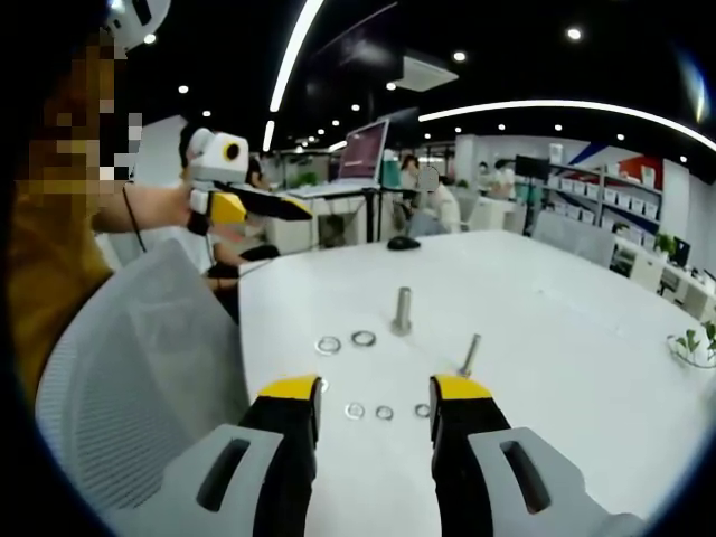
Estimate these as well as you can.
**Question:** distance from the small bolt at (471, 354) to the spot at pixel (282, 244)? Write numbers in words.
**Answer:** Two hundred twenty-eight centimetres

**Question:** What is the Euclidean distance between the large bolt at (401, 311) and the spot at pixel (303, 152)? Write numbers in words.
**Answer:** Four hundred ninety centimetres

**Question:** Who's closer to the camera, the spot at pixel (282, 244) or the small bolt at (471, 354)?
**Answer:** The small bolt at (471, 354)

